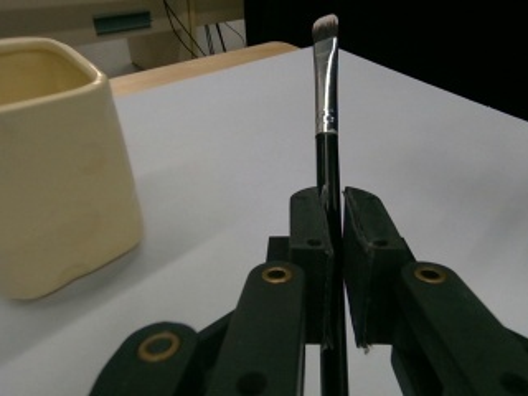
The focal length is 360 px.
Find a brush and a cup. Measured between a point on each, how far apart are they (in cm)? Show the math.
Brush: at (325, 108), depth ≈ 10.2 cm
Cup: at (28, 165), depth ≈ 14.9 cm
Gap across the image ≈ 12.1 cm
Depth gap = 14.9 - 10.2 = 4.7 cm
Straight-line distance = √(gap across the image² + depth gap²) = √(12.1² + 4.7²) = 13.0 cm
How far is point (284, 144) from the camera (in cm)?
33.8
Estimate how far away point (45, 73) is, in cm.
19.9
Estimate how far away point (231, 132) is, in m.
0.346
